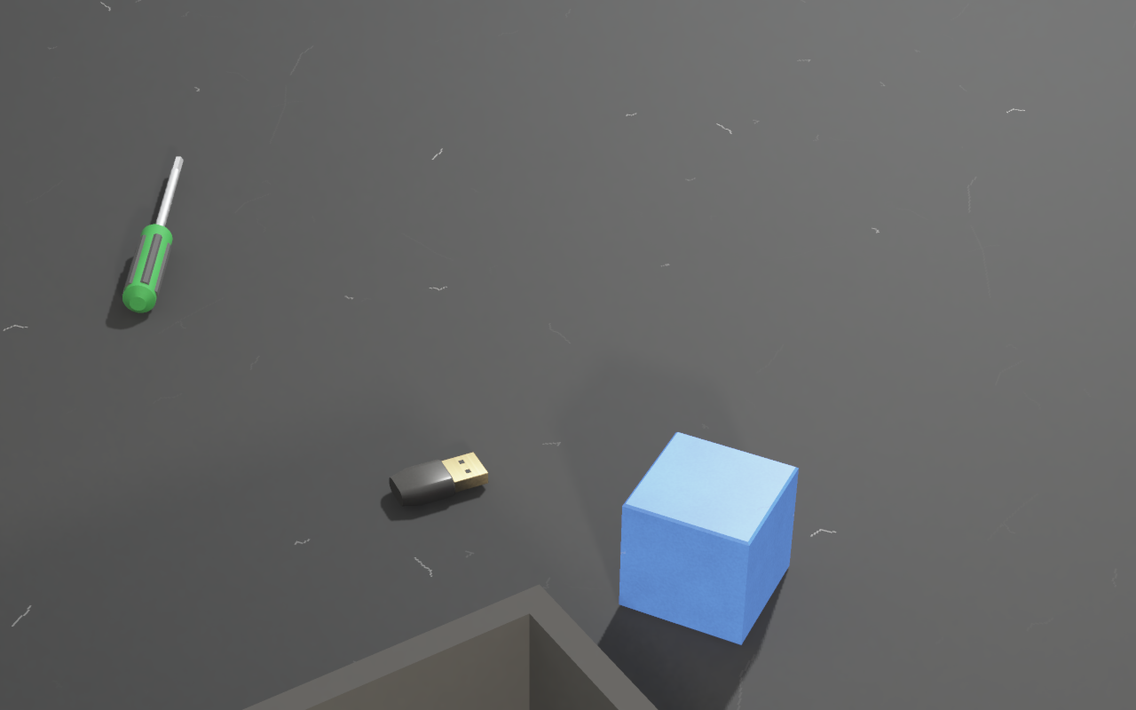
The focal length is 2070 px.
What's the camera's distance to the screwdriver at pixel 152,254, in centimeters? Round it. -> 76 cm
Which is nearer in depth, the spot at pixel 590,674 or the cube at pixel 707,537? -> the spot at pixel 590,674
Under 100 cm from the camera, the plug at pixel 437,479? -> yes
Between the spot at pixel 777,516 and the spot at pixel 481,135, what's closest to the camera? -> the spot at pixel 777,516
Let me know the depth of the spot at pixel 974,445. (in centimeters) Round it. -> 69 cm
